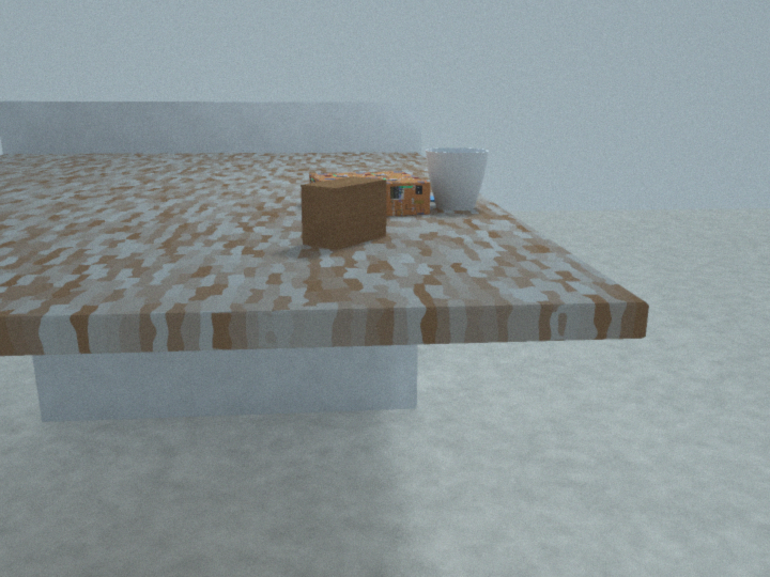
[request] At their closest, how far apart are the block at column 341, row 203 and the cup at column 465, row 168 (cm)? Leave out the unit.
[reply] 17.7
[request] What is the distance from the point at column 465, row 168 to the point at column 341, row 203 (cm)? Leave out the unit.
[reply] 27.0
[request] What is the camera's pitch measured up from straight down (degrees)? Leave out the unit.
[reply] 74
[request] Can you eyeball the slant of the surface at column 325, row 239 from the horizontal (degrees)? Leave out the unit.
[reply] 90
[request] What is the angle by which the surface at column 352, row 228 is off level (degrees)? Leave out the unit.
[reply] 90
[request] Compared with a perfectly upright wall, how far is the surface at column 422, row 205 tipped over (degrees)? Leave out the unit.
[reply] 0
